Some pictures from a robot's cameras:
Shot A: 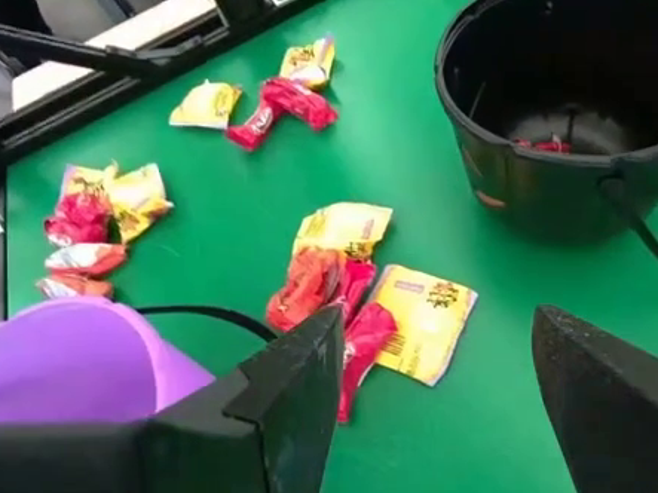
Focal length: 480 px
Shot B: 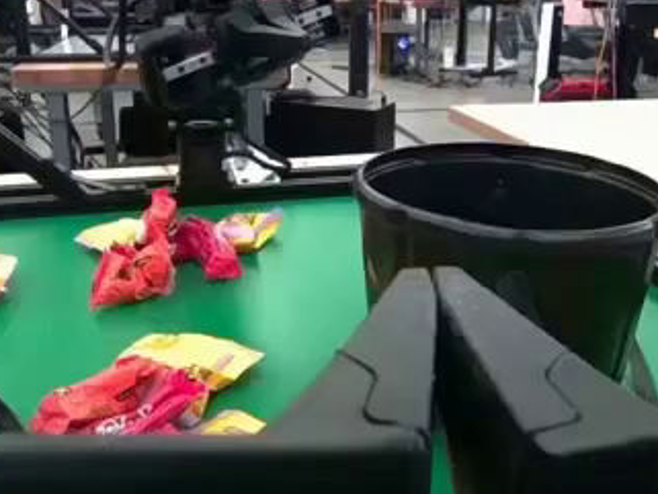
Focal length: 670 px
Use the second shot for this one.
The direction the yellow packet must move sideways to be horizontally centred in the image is right.
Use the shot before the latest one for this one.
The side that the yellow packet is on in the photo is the right.
